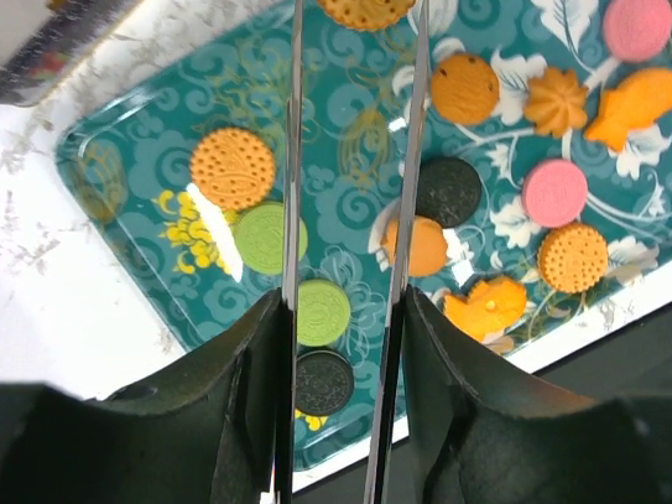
- nearest pick (the spot at (168, 22), the spot at (369, 302)): spot at (168, 22)
- the spot at (610, 289) observed depth (m): 0.329
- foreground pick, the spot at (655, 386) vs the spot at (240, 69): spot at (240, 69)
- the spot at (183, 334) depth (m): 0.307
- depth of the spot at (484, 146) (m): 0.305
